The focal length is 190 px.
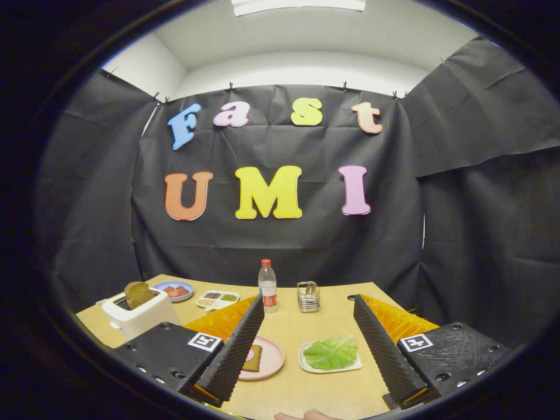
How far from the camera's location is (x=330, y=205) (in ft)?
3.224

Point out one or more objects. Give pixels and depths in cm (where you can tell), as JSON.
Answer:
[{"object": "pink plate", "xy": [270, 359]}, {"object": "green leaf", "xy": [332, 352], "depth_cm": 30.9}, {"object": "white tray", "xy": [353, 367]}, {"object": "brown bread slice", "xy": [139, 293]}, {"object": "divided food tray", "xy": [217, 300], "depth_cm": 64.2}, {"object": "water bottle", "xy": [268, 285]}]

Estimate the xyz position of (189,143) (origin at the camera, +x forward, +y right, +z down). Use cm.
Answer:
(102.6, -59.7, -47.8)

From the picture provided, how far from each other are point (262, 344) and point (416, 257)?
3.206 feet

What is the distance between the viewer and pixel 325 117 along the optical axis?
1.008 metres

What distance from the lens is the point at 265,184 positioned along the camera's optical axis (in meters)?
1.012

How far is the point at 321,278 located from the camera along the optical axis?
96.7 centimetres

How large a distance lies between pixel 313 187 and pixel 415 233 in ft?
2.182

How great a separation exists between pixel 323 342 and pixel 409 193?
0.972m

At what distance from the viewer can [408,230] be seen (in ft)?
2.883

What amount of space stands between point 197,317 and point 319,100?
4.764 feet

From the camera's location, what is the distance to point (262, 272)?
1.957 ft

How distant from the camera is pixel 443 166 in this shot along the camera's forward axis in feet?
2.143

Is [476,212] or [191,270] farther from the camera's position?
[191,270]

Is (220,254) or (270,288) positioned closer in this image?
(270,288)

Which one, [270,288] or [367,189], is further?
[367,189]

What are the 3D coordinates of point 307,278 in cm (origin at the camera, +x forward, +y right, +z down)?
(96.7, 14.0, 43.4)

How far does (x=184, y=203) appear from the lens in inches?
39.61
